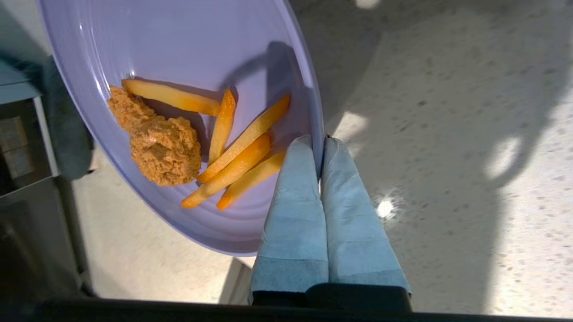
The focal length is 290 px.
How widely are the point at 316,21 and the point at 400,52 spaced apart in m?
0.047

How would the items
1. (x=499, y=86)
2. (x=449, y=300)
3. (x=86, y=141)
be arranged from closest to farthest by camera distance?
(x=499, y=86) → (x=449, y=300) → (x=86, y=141)

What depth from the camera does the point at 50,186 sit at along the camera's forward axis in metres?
0.330

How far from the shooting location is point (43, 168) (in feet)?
0.990

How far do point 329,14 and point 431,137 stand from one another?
85 mm

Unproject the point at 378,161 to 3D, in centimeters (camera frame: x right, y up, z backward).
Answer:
(5.5, 0.1, -17.3)

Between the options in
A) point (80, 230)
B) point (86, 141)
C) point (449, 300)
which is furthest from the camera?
point (80, 230)

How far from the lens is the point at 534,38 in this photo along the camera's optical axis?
0.393 feet

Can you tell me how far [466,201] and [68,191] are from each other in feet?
1.391

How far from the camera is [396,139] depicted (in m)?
0.163

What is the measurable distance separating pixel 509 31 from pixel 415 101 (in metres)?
0.047

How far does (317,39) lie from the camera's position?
0.514 feet

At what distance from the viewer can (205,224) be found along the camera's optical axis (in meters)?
0.219

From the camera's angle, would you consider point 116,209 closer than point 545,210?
No

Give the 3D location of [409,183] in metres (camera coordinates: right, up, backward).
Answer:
(0.072, -0.013, -0.171)

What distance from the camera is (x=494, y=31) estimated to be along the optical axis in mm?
124

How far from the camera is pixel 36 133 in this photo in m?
0.281

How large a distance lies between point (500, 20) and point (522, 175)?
76 mm

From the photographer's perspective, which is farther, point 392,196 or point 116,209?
point 116,209

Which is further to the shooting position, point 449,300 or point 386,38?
point 449,300

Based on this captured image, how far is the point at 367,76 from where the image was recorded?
155 millimetres

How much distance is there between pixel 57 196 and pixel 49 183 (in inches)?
1.40

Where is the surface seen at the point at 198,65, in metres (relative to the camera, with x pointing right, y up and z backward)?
(-0.055, 0.060, -0.177)
